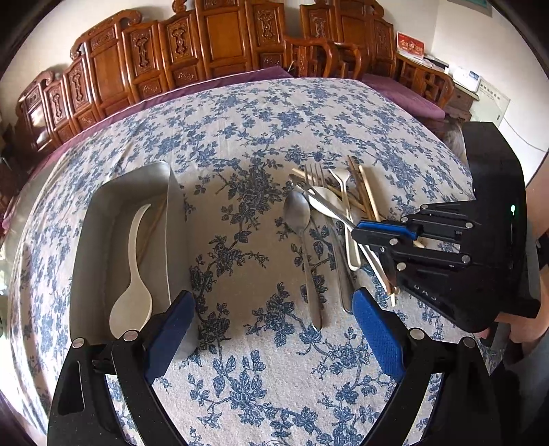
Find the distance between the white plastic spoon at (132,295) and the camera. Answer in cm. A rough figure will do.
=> 16 cm
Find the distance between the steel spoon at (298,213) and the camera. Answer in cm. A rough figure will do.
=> 23 cm
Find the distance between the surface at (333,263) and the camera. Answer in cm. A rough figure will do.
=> 20 cm
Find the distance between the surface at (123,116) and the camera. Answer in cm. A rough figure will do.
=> 74 cm
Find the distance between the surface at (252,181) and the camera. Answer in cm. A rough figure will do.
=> 26 cm
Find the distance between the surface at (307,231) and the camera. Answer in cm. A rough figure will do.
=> 22 cm
